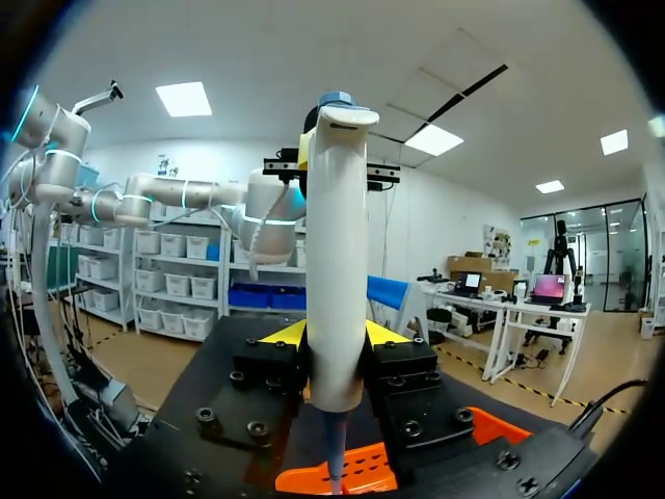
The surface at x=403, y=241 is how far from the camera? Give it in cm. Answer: 317.6 cm
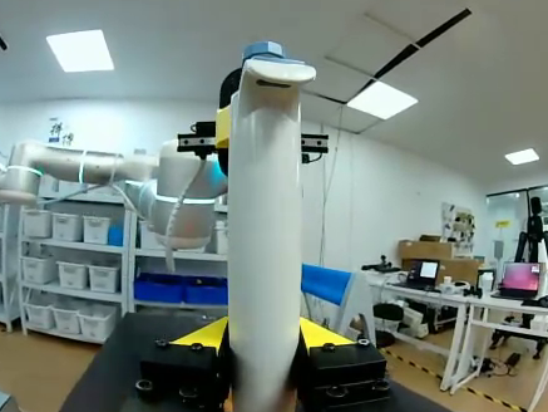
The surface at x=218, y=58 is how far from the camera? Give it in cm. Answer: 206.1 cm
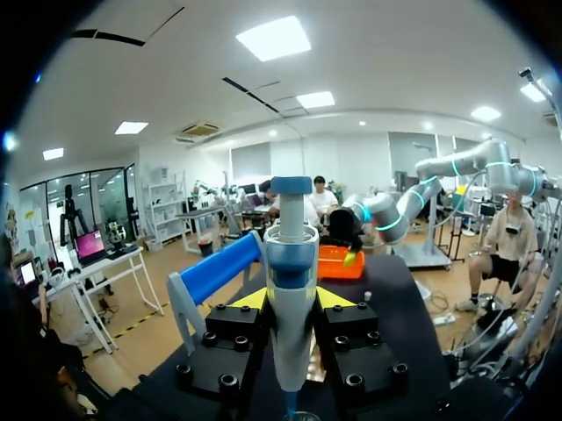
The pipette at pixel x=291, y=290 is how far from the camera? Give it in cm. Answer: 7.9 cm
